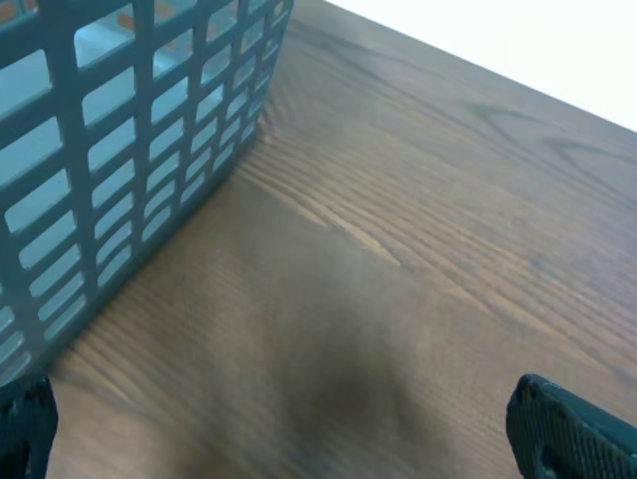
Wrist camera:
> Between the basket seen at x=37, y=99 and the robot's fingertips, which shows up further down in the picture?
In the picture, the robot's fingertips appear further down.
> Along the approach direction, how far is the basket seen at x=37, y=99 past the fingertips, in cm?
Around 6.4 cm to go.
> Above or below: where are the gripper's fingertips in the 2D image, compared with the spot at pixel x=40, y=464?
In the 2D image, the gripper's fingertips are above the spot at pixel x=40, y=464.
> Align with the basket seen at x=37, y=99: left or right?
I'm going with left.
